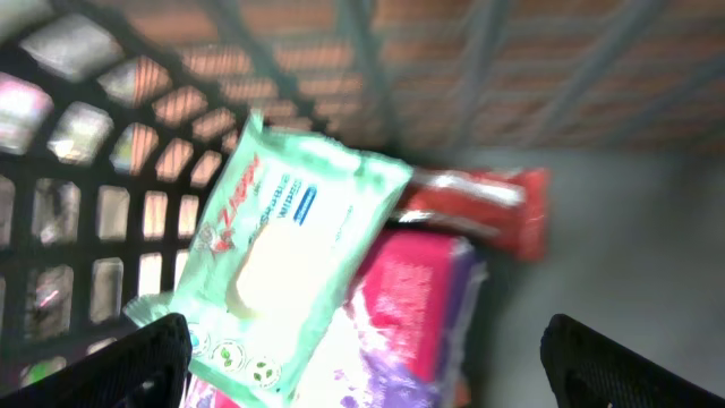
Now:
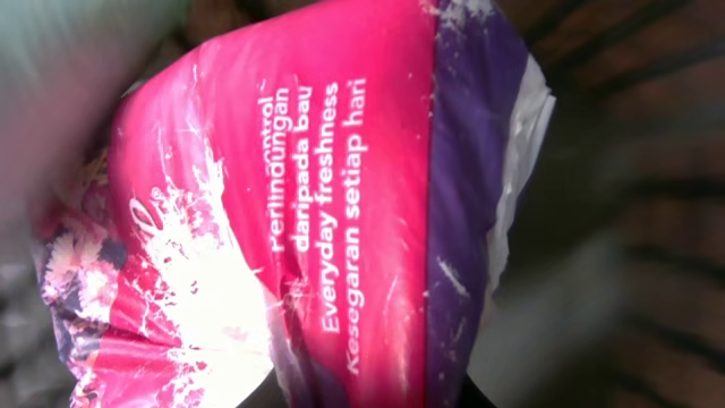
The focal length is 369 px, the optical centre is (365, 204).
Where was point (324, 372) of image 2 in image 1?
moved
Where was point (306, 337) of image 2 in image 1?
moved
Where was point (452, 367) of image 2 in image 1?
on the gripper
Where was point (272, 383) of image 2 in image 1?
on the gripper
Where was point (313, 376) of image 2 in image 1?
on the gripper
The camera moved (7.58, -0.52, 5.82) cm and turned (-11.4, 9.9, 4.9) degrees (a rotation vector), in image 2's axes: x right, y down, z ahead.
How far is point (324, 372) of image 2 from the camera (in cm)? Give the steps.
In image 1: it moved, so can't triangulate
Depth ≈ 6.3 cm
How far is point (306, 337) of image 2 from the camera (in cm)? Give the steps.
In image 1: it moved, so can't triangulate
Depth ≈ 6.4 cm
